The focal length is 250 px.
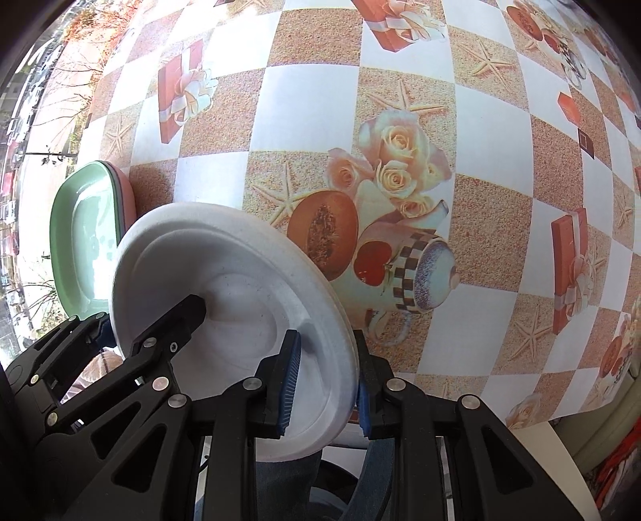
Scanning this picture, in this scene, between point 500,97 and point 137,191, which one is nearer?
point 500,97

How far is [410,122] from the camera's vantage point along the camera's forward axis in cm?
7.5

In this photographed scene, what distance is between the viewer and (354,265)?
0.296 ft

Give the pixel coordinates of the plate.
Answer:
(224,281)

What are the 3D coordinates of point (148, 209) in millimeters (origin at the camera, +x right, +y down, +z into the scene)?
(-88, -32, 99)

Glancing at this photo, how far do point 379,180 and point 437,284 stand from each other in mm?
44

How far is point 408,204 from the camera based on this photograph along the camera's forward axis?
0.083 meters

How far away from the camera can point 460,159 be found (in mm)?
75

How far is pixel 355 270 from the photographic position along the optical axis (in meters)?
0.091

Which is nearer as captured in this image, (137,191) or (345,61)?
(345,61)

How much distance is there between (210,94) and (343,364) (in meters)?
0.125

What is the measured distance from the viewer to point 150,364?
0.070m

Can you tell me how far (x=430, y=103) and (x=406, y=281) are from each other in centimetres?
7.1

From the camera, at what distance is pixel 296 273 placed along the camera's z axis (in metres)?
0.071

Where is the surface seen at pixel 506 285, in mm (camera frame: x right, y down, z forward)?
(76, 5, 82)

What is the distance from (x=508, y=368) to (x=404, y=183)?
0.327 ft

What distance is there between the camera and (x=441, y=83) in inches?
2.71
